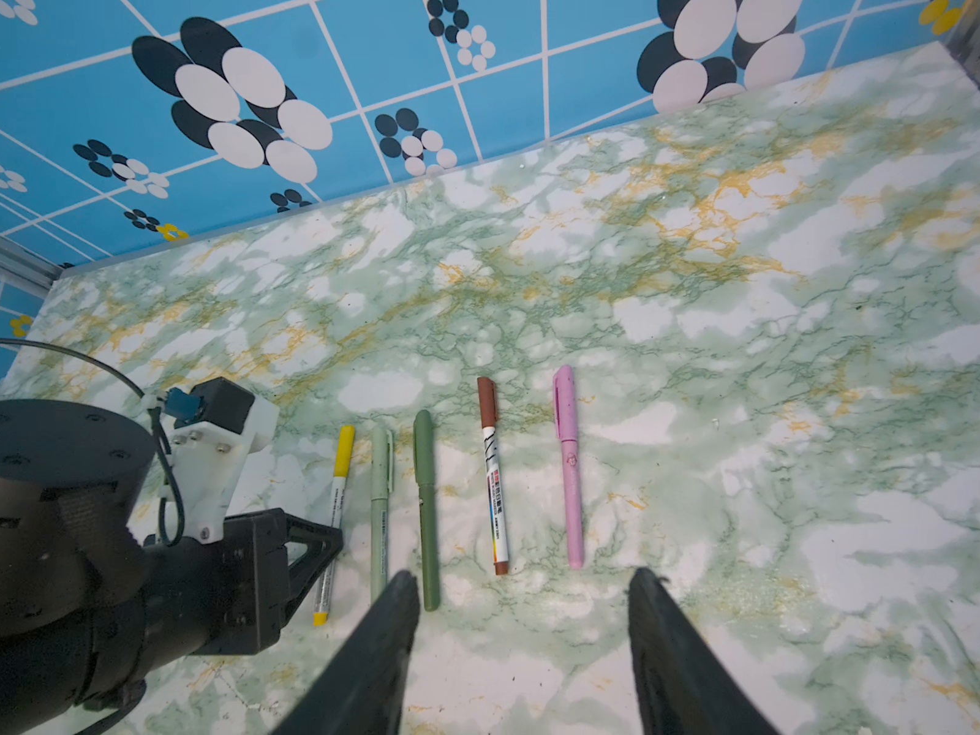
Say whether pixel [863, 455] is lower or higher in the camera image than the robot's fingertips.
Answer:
higher
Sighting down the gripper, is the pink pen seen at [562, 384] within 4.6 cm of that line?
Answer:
no
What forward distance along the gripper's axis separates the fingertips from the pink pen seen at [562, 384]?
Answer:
21.6 cm
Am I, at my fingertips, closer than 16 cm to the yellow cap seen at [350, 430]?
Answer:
no
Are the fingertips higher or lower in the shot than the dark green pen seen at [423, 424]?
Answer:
lower
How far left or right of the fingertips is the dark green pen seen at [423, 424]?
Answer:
left by 7.6 cm
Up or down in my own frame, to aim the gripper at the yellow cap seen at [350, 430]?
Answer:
down
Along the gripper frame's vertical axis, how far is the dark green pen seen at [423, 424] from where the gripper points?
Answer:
down by 11.1 cm
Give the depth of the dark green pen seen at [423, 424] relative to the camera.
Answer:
33.8 cm
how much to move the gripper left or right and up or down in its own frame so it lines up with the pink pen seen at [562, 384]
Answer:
right by 3.7 cm, down by 7.5 cm
